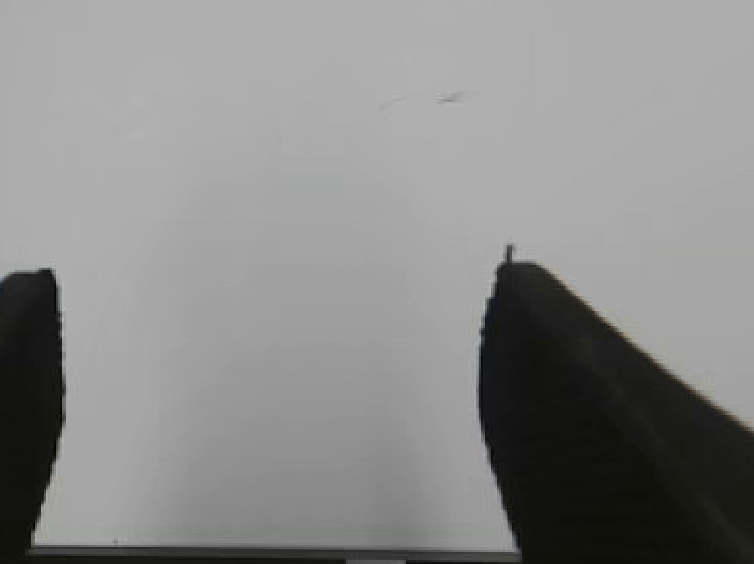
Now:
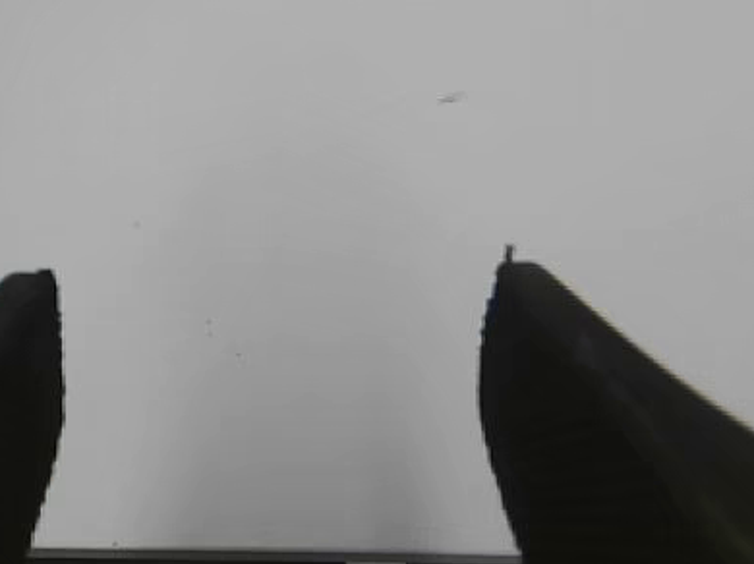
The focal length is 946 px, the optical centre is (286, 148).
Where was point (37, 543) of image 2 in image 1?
[38, 541]
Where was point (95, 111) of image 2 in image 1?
[96, 111]
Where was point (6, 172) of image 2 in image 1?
[7, 172]
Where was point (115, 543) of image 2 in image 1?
[115, 542]
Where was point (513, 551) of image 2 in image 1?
[512, 549]
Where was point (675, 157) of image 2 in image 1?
[675, 158]
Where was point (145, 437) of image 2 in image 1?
[146, 436]
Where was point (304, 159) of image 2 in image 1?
[304, 159]
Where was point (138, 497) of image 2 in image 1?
[138, 495]
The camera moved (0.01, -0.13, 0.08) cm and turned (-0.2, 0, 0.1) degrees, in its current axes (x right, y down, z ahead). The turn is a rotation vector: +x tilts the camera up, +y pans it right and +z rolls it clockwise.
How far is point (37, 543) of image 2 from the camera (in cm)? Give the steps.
In image 1: (38, 541)
Lens distortion: small
With the camera's turn undone = (38, 541) rotated by (0.2, 0, -0.1) degrees = (39, 538)
Disparity in y = 538 − 543 = -5 px, too small to triangulate
Depth by eye ≈ 28.4 cm
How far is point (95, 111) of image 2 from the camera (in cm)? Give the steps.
In image 1: (96, 111)
Lens distortion: small
With the camera's turn undone = (96, 111) rotated by (0.2, 0, -0.1) degrees = (96, 108)
Disparity in y = 108 − 111 = -3 px, too small to triangulate
Depth by eye ≈ 37.1 cm
